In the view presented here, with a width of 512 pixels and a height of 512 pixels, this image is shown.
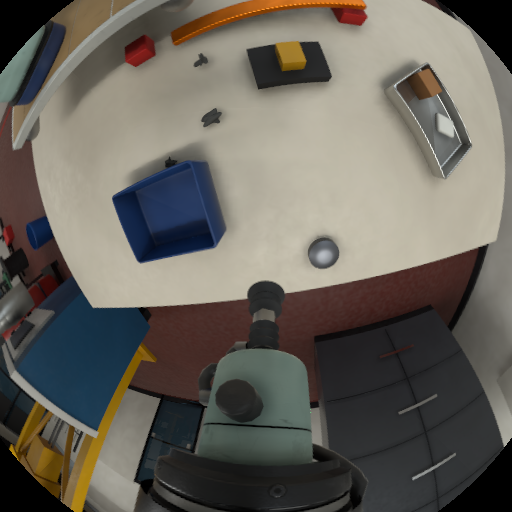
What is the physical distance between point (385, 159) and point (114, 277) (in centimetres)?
82.1

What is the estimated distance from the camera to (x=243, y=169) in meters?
0.34

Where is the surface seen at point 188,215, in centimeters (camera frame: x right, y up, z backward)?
(-14.7, 8.8, -38.7)

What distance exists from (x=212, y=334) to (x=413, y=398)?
6.182 feet

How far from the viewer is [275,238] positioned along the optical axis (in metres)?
0.40

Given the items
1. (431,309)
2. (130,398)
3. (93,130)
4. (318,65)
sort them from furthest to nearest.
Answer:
1. (130,398)
2. (431,309)
3. (93,130)
4. (318,65)

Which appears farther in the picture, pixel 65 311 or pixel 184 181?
pixel 65 311

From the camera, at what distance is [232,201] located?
373mm

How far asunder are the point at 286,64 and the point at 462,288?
2.78m

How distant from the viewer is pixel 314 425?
7.150 feet

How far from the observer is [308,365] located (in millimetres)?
1906

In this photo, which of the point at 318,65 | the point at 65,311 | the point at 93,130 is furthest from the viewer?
the point at 65,311

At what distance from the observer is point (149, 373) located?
2.55m

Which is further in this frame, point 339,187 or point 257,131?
point 339,187

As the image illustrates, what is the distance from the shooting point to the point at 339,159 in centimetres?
31.3

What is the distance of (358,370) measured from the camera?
1.17 metres

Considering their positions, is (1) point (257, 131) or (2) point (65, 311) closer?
(1) point (257, 131)

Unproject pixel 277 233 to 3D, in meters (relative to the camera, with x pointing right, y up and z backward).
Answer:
(0.046, 0.048, -0.398)

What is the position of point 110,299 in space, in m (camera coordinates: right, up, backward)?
(-0.558, -0.167, -0.563)

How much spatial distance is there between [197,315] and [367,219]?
159.6 centimetres

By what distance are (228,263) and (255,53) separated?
0.46 meters

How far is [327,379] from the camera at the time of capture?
120.2 centimetres

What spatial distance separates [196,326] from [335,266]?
161.9cm
